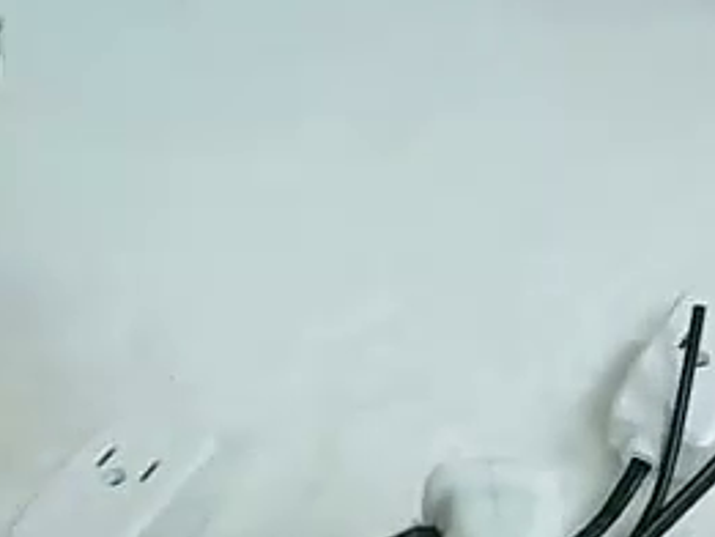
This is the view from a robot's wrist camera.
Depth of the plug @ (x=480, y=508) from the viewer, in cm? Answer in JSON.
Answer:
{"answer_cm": 12.4}
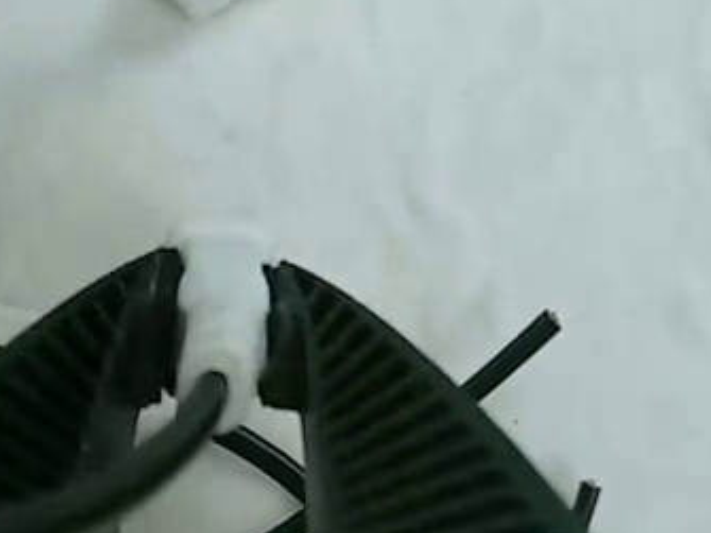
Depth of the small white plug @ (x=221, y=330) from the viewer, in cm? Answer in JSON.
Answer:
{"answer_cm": 12.2}
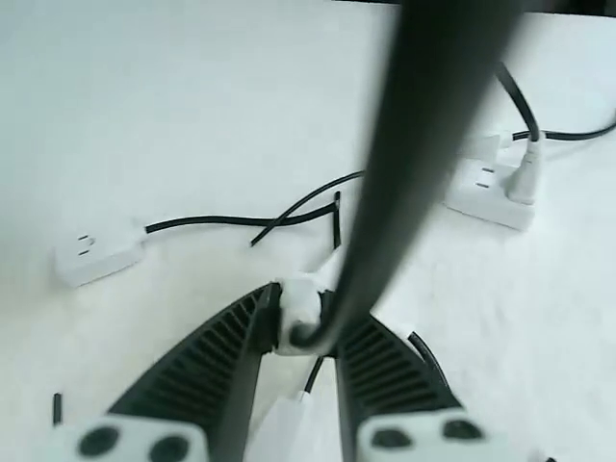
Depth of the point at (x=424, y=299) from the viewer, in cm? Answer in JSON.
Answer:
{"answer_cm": 22.6}
